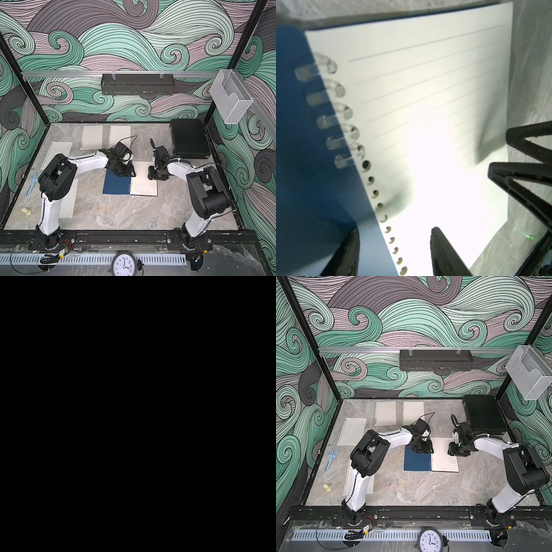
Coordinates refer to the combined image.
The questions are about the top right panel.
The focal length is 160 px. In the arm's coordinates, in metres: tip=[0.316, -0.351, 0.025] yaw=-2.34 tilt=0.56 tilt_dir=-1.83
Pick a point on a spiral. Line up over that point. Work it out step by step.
Spiral: pixel (329, 98)
Going straight down, the gripper lands at: (384, 218)
Error right in the picture ≈ -0.030 m
Error up in the picture ≈ 0.074 m
Picture right, in the arm's axes = (cos(yaw), sin(yaw)) = (cos(-2.34), sin(-2.34)) = (-0.696, -0.718)
Picture up, in the arm's axes = (-sin(yaw), cos(yaw)) = (0.718, -0.696)
Move = error right × picture right + error up × picture up = -0.030 × (-0.696, -0.718) + 0.074 × (0.718, -0.696) = (0.074, -0.030) m
Goal = tip + move = (0.316, -0.351) + (0.074, -0.030) = (0.390, -0.381) m
Distance to move = √(0.074² + (-0.030)²) = 0.080 m
Already lined up (within 0.02 m)? 0.080 ≥ 0.02, so no
